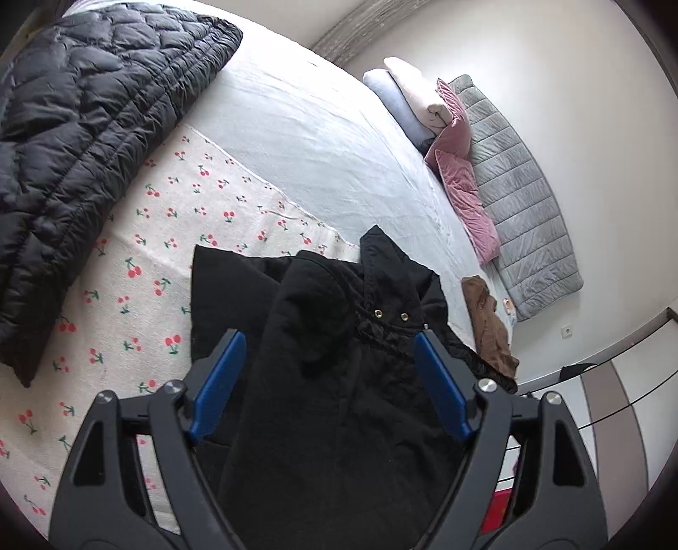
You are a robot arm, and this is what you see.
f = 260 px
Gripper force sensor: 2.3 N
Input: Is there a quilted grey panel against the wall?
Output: Yes, there is.
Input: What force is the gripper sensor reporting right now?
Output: 2.3 N
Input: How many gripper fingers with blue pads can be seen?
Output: There are two gripper fingers with blue pads.
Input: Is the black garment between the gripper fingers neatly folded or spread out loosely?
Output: Spread out loosely
Input: The spot at pixel (x=470, y=115) or the cherry-print blanket at (x=127, y=262): which one is farther away from the camera?
Output: the spot at pixel (x=470, y=115)
